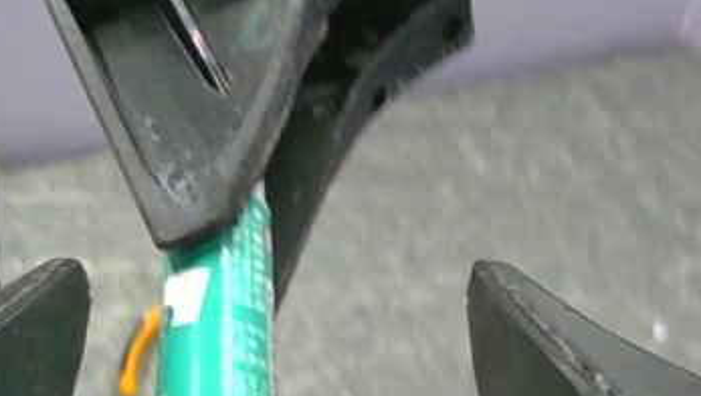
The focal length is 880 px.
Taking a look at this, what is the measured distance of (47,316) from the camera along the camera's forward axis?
127 millimetres

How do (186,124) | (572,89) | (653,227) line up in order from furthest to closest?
(572,89), (653,227), (186,124)

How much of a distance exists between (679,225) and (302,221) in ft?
1.915

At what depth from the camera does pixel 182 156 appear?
0.159m

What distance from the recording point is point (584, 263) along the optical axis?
66.3 centimetres

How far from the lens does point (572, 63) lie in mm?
889

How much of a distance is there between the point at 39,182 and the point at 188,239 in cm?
62.3

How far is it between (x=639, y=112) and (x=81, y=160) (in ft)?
1.662

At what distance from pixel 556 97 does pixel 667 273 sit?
9.40 inches

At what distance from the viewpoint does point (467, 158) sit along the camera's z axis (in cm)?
76.3

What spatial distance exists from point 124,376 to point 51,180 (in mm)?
241

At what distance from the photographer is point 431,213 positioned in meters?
0.704

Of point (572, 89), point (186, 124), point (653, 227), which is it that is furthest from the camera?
point (572, 89)

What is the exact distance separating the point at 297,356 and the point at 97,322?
0.144 metres

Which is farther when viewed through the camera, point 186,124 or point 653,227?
point 653,227

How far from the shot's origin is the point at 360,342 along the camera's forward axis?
598 millimetres

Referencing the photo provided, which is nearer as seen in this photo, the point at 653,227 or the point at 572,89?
the point at 653,227

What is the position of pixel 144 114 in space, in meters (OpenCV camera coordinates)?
(-0.040, -0.016, 0.169)

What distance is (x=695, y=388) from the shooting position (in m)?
0.091

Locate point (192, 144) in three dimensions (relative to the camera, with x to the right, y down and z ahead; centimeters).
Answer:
(-2.9, -1.0, 16.1)

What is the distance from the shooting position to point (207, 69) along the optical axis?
0.174 meters

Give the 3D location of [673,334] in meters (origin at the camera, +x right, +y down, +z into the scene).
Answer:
(0.220, 0.093, 0.613)
